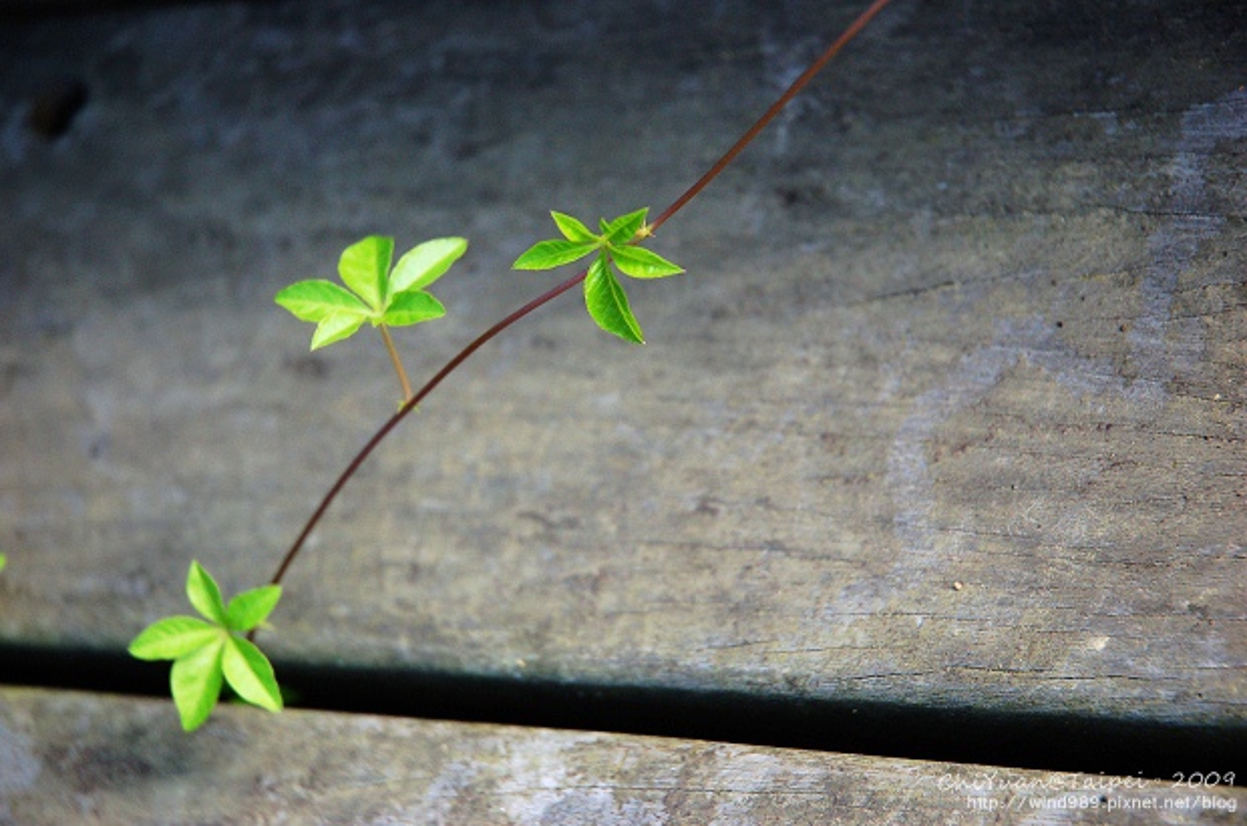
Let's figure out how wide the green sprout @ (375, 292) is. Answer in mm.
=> 43 millimeters
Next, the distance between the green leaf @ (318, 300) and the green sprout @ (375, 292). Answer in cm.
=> 1.3 centimeters
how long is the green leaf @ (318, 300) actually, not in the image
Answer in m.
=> 0.022 meters
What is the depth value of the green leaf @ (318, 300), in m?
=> 0.294 meters
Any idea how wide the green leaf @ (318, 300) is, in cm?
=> 1.0 centimeters
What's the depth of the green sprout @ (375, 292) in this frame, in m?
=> 0.296 meters
